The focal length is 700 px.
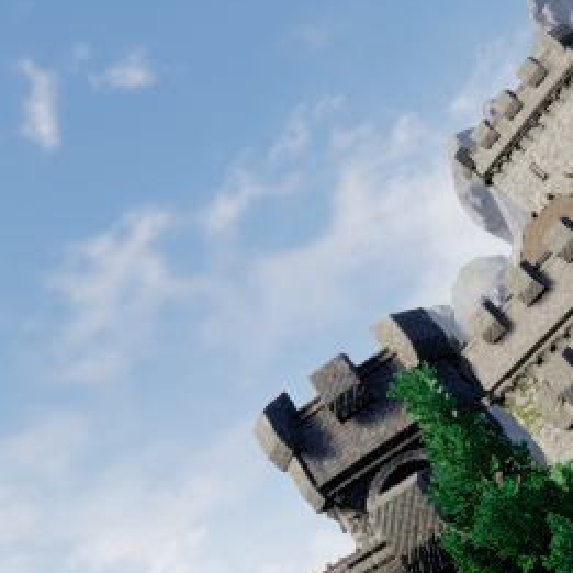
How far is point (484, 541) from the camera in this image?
12.0 m

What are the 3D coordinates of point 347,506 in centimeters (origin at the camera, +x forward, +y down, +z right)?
(2293, 692, 165)

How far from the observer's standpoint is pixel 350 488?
2311 centimetres

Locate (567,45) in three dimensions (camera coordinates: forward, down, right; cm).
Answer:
(5193, -1605, 1780)

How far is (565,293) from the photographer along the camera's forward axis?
3896 centimetres

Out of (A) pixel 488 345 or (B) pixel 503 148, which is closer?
(A) pixel 488 345

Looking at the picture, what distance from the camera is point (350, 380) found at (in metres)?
23.5

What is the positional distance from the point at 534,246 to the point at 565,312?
46.4ft

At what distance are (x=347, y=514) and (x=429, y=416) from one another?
34.4 ft

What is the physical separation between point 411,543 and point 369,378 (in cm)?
764

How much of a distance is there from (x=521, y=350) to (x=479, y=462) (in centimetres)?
2872

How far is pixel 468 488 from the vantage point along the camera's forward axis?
487 inches

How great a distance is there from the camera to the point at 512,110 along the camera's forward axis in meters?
54.5

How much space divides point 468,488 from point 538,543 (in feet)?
3.98

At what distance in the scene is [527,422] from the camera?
4073 cm

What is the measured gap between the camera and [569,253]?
3842cm

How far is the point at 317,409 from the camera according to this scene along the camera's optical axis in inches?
948

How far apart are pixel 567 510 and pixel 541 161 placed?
4567 centimetres

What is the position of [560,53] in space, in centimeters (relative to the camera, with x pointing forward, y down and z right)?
(5246, -1565, 1758)
